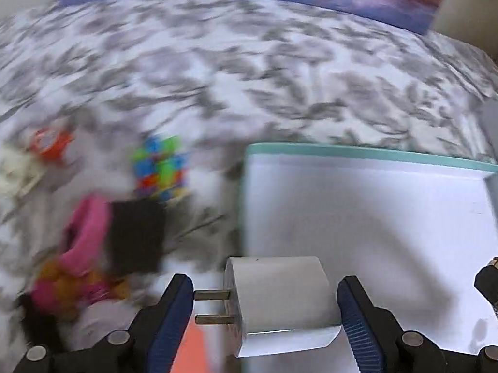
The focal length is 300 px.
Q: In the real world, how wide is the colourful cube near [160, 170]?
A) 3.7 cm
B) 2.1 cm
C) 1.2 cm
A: A) 3.7 cm
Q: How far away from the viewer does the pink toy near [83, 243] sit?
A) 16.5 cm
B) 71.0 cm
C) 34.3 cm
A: A) 16.5 cm
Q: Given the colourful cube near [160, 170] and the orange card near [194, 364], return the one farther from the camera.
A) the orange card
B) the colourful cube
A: B) the colourful cube
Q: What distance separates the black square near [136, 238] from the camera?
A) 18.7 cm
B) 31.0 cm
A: A) 18.7 cm
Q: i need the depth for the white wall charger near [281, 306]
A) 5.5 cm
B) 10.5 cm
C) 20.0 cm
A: B) 10.5 cm
